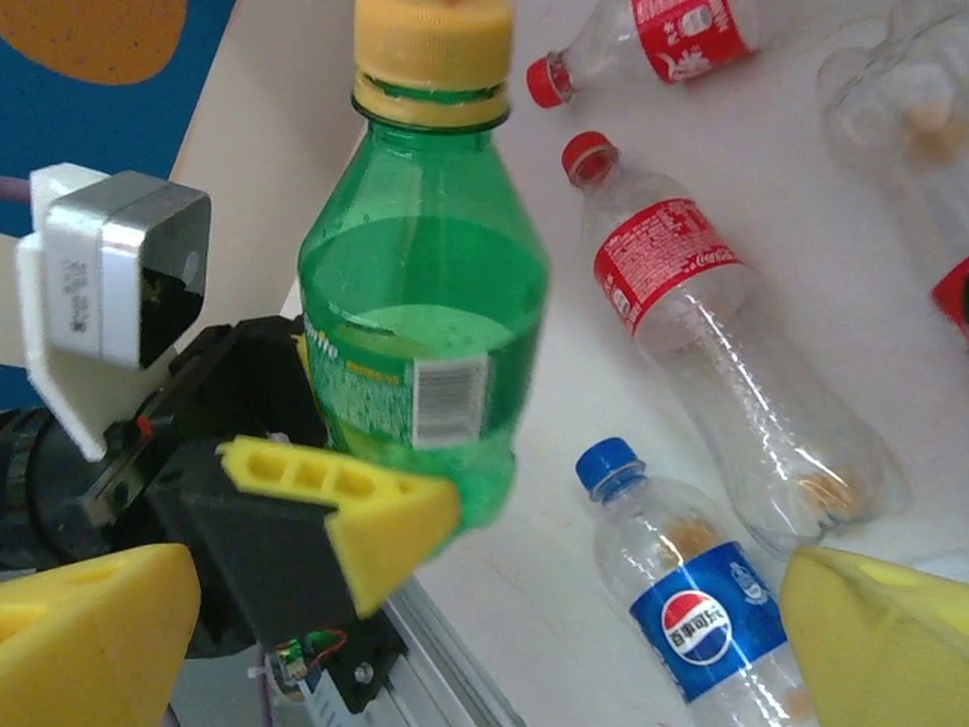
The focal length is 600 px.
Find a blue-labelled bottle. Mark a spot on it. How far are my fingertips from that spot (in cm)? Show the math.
Where the fingertips would meet: at (490, 576), depth: about 9.4 cm
Blue-labelled bottle: at (674, 568), depth: about 24.2 cm
Ahead = object depth - fingertip depth = 24.2 - 9.4 = 14.8 cm
Right of the fingertips: about 7.7 cm
Down from the fingertips: about 5.0 cm
Total distance = sqrt(ahead^2 + right^2 + down^2) = sqrt(14.8^2 + 7.7^2 + 5.0^2) = 17.4 cm
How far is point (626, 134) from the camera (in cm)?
37.0
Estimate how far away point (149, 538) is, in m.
0.17
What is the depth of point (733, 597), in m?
0.23
